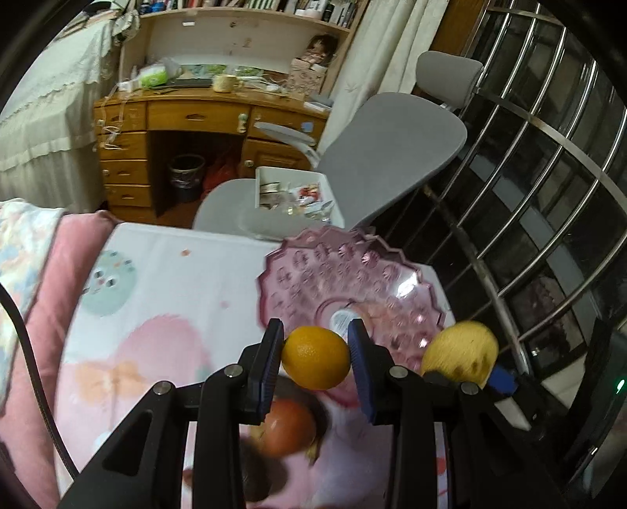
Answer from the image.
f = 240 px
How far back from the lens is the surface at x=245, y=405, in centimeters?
6.3 cm.
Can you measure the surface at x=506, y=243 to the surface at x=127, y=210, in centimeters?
168.2 cm.
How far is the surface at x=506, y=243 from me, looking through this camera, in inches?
16.8 in.
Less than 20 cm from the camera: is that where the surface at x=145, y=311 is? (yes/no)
No.
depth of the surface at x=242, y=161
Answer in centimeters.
102.4 cm.
